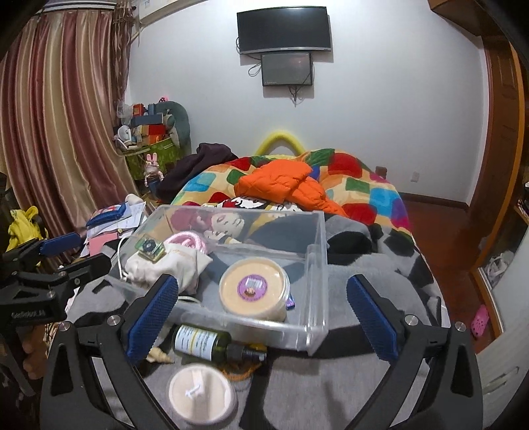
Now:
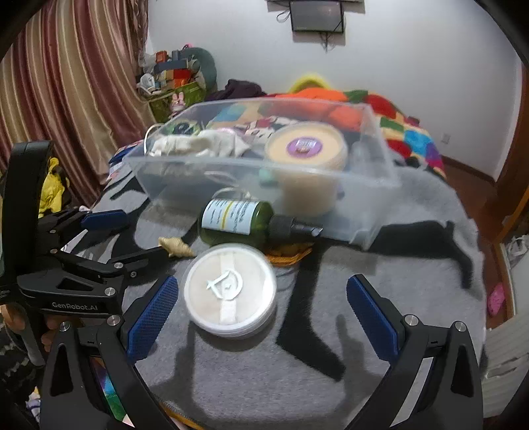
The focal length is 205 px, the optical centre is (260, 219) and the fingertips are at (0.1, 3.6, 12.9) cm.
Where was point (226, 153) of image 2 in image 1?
[189, 279]
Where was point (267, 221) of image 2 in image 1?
[225, 345]
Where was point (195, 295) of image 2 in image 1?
[177, 399]
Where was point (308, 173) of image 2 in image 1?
[253, 323]
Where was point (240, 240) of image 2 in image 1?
[205, 362]
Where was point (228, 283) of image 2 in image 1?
[199, 393]
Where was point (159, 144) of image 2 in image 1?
[131, 266]
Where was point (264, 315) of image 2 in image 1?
[227, 413]
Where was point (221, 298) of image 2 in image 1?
[195, 403]
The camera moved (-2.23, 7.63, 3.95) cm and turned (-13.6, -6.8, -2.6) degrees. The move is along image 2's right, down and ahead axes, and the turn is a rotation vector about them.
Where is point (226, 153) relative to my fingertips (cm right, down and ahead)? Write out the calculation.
Match in image 1: (189, 279)
Lens distortion: too large to triangulate
Depth by eye ~ 19.8 cm
Right of the camera ~ -3.4 cm
Down from the camera ~ -6.6 cm
From the fingertips = (right, down, depth) - fingertips = (-3.4, -6.6, 19.8) - (0.1, 3.6, 12.9) = (-3.5, -10.2, 6.9) cm
Between the fingers? no
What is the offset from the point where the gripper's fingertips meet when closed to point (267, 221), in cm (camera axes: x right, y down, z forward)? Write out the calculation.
Match in image 1: (225, 345)
Lens distortion: too large to triangulate
Depth by eye ~ 14.7 cm
Right of the camera = (x - centre x) * depth / focal length = (267 - 260) * 14.7 / 205 = 0.5 cm
Down from the camera = (y - centre y) * depth / focal length = (221 - 219) * 14.7 / 205 = 0.1 cm
From the fingertips = (right, down, depth) - fingertips = (0.5, 0.1, 14.7) - (0.1, 3.6, 12.9) = (0.4, -3.5, 1.8) cm
Between the fingers? no
